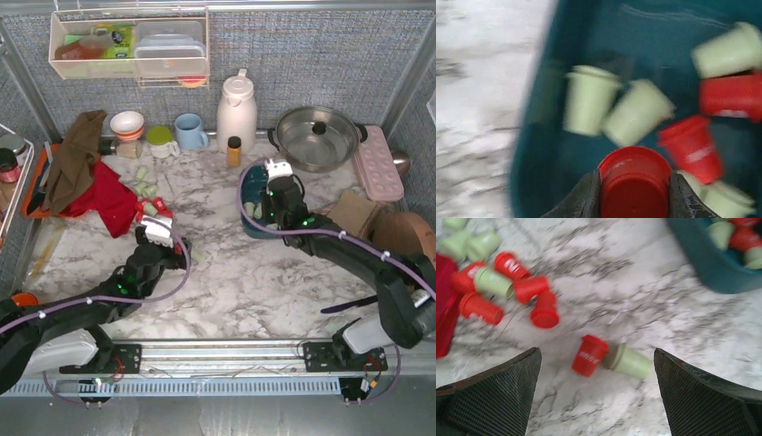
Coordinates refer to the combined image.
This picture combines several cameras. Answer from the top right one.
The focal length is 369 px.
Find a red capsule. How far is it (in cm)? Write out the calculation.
Position in the image: (635, 185)
Opposite edges: (601, 194), (668, 194)
Size in pixels = 668 − 601 = 67 px
Real size ≈ 2.2 cm
Depth = focal length × real size / size in pixels = 369 × 2.2 / 67 = 12.1 cm
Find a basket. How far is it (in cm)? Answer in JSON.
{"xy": [657, 6], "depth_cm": 28.4}
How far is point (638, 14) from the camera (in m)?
0.283
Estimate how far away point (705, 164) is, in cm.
24.1
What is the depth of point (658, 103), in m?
0.243
